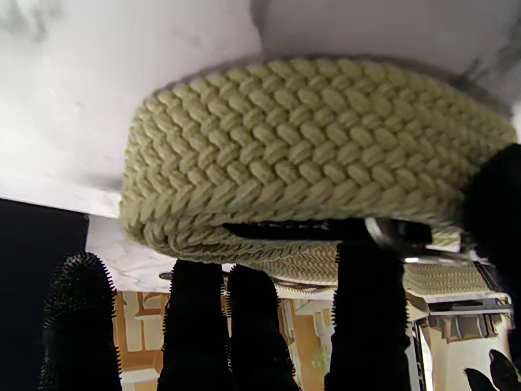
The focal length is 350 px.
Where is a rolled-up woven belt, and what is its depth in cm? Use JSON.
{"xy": [299, 139], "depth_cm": 6.8}
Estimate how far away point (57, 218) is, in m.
0.16
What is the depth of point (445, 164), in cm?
7.3
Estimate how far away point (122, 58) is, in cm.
7.5
